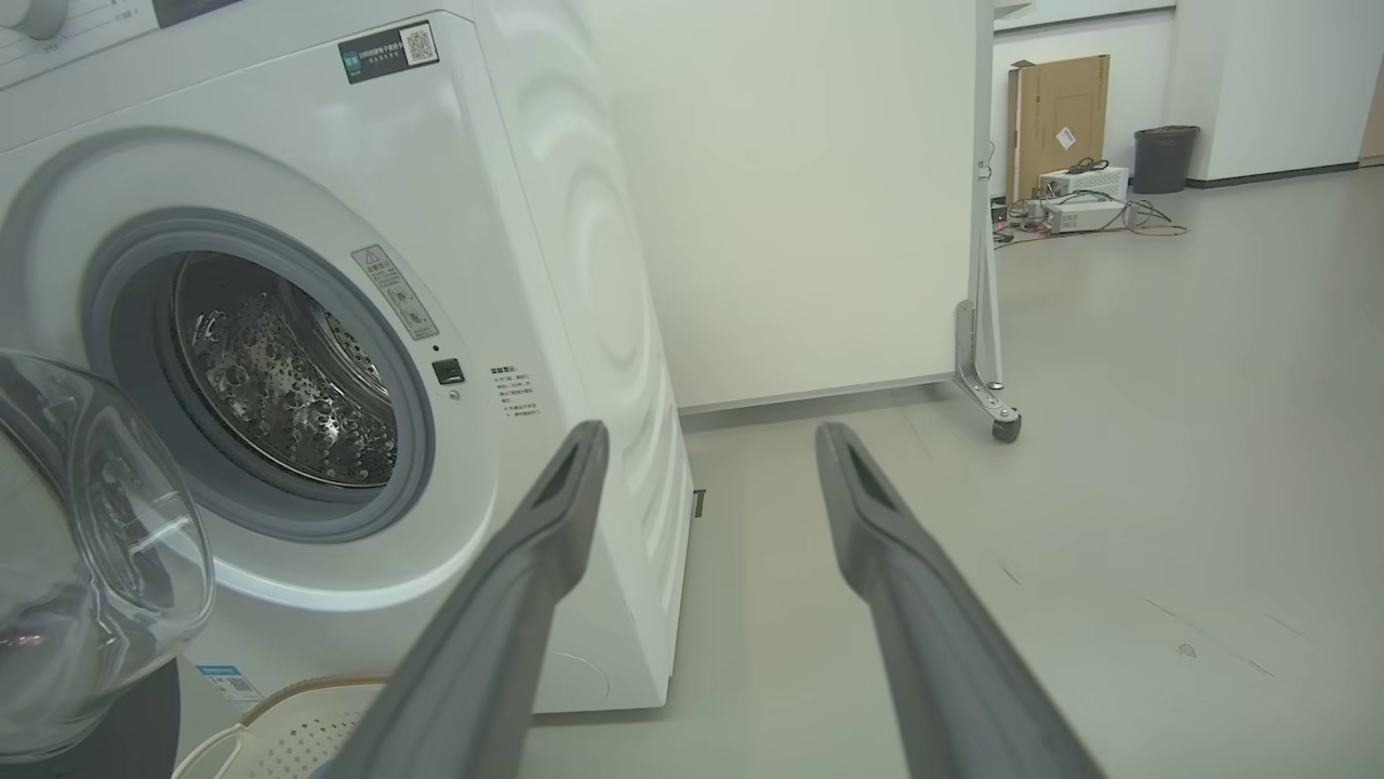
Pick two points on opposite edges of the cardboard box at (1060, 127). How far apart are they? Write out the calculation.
True span ≈ 43.9 cm
Opposite edges: (1008, 126), (1104, 128)
Span in pixels = √((1104 − 1008)² + (128 − 126)²) = 96 px
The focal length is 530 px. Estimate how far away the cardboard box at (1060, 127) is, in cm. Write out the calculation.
Depth = focal length × true span ÷ span in pixels = 530 × 43.9 ÷ 96 = 242.4 cm
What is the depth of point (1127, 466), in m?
0.838
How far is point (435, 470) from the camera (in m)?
0.492
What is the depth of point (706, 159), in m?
0.913
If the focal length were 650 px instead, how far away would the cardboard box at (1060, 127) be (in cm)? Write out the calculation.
Depth = focal length × true span ÷ span in pixels = 650 × 43.9 ÷ 96 = 297.2 cm
